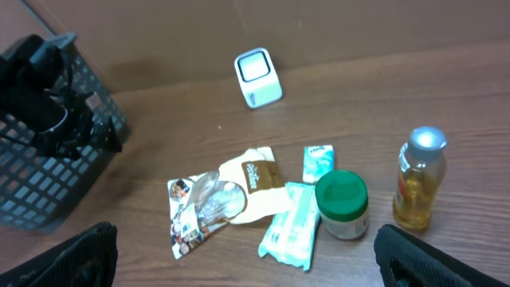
* **the grey plastic lattice basket near [45, 182] distance to camera:** 54.8 cm.
* **the jar near [340, 187] width estimate:** 6.0 cm.
* **the tissue packet near [289, 237] to the grey plastic lattice basket near [45, 182] dist:** 53.0 cm.
